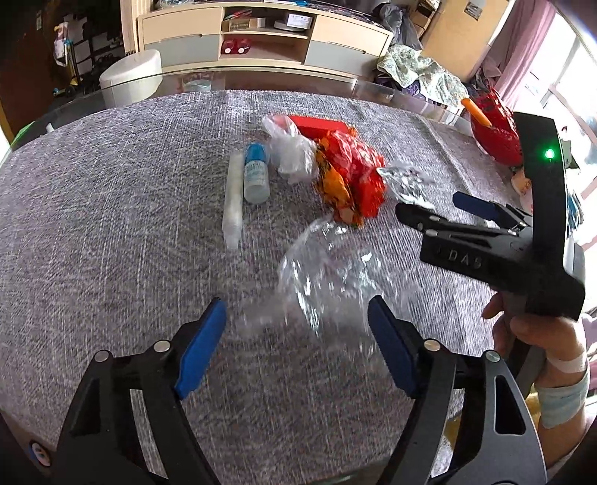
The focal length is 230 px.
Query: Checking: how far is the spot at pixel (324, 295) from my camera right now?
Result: Around 149 mm.
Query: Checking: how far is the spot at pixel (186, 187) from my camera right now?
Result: Around 166 mm.
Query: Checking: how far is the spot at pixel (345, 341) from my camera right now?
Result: Around 137 mm.
